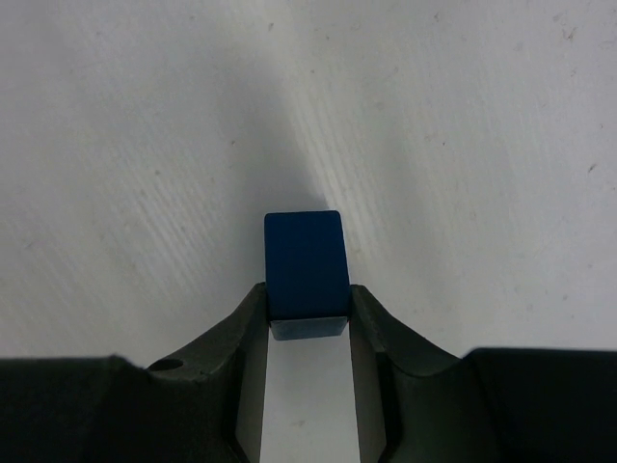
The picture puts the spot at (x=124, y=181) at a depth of 141 millimetres.
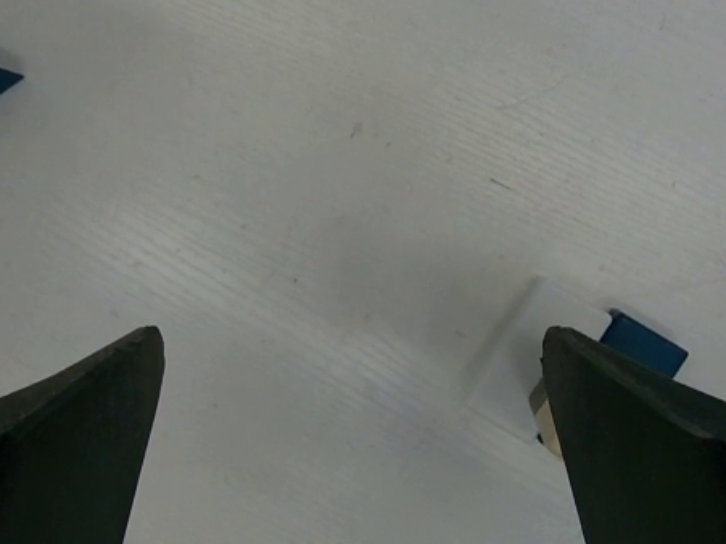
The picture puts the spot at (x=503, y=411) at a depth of 236 millimetres.
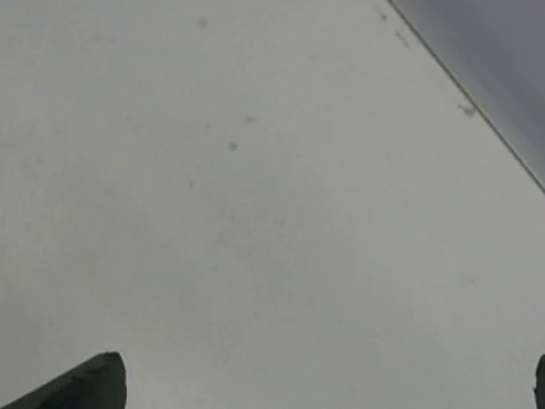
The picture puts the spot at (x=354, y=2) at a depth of 635 millimetres.
